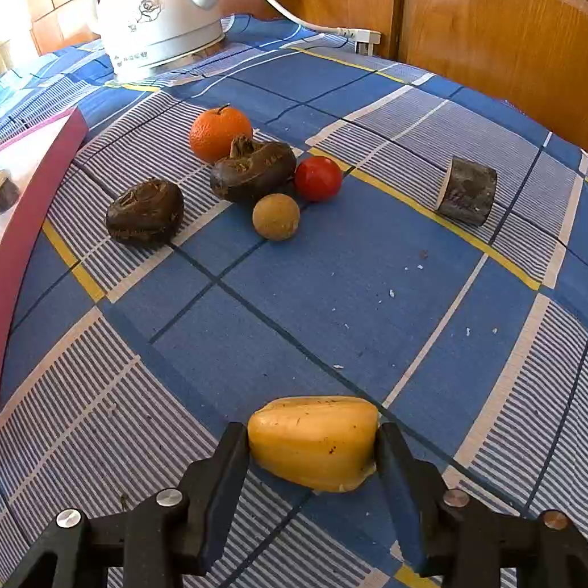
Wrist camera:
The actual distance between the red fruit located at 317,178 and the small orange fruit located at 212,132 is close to 7.1 cm.
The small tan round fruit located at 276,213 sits 16.0 cm from the camera.
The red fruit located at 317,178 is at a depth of 17.0 cm.
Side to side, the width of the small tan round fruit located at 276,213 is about 2.3 cm.
